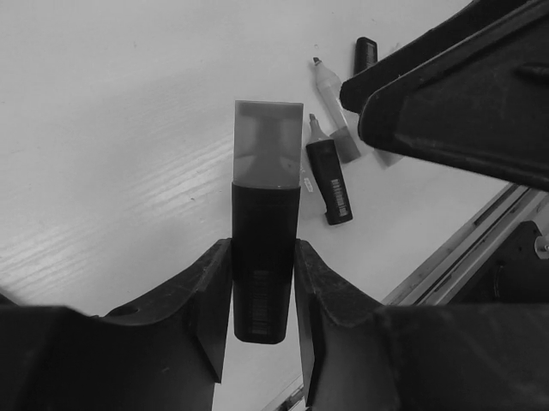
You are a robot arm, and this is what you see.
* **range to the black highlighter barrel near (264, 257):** 0.139 m
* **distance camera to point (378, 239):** 0.314 m
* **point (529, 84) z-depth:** 0.077 m
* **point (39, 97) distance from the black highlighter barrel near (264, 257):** 0.197 m
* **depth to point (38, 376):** 0.036 m
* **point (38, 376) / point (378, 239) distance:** 0.304 m
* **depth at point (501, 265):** 0.364 m
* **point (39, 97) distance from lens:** 0.220 m
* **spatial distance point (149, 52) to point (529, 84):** 0.255 m
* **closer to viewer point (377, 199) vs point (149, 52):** point (149, 52)
